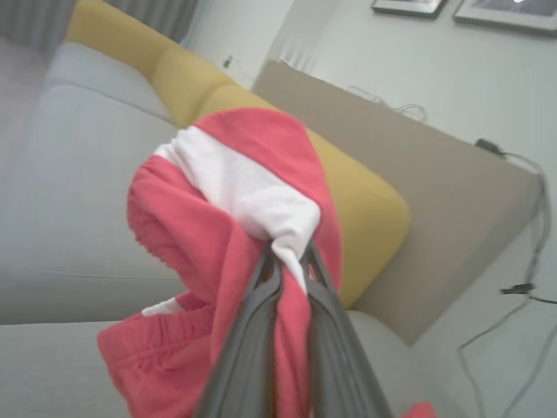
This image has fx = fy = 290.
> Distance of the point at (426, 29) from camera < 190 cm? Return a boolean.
True
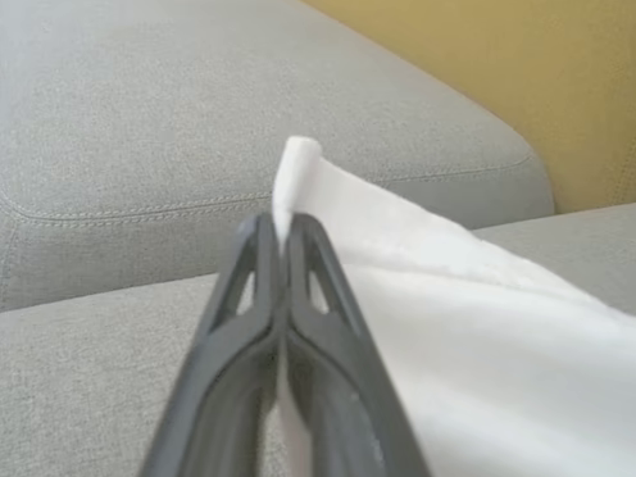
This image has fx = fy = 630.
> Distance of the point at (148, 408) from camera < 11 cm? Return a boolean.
False
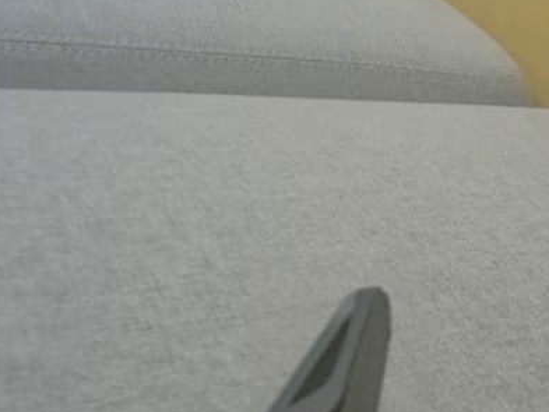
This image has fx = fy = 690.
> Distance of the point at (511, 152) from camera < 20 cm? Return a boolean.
False
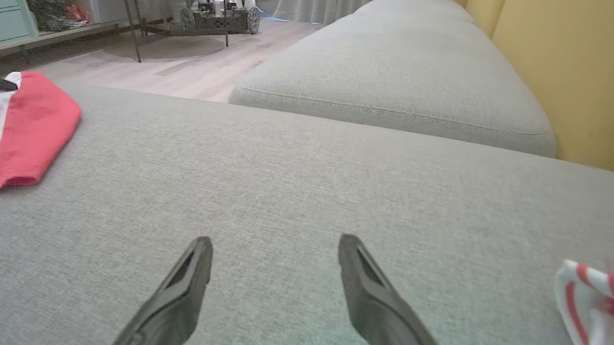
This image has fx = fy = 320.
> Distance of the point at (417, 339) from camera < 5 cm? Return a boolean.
False
